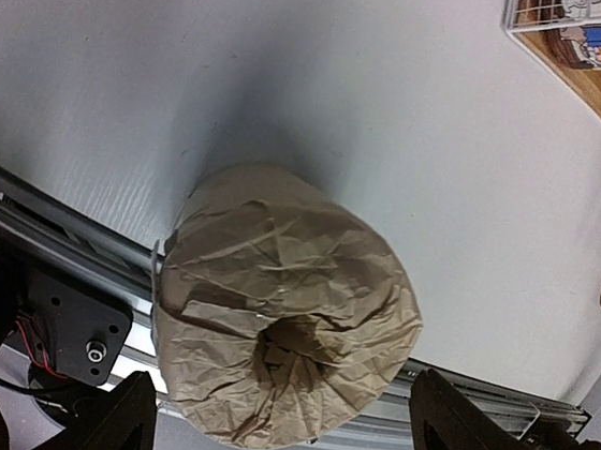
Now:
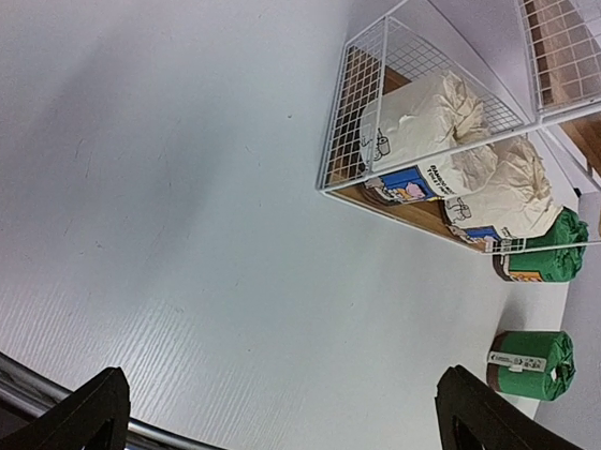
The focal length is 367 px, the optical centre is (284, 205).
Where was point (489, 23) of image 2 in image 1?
out of view
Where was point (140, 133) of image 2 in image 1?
out of view
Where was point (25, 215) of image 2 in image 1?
[123, 16]
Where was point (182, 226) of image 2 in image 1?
[352, 40]
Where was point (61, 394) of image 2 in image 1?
[161, 267]
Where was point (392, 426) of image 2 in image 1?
[519, 328]
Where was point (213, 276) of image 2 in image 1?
[384, 112]
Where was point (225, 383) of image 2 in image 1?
hidden
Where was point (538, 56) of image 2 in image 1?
out of view
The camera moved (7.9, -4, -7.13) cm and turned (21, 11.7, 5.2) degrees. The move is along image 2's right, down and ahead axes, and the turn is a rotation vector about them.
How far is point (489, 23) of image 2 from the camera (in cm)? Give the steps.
Same point in image 1: out of view, so can't triangulate
Estimated depth: about 52.1 cm
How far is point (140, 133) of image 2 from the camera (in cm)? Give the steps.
Same point in image 1: out of view, so can't triangulate
Estimated depth: about 30.3 cm
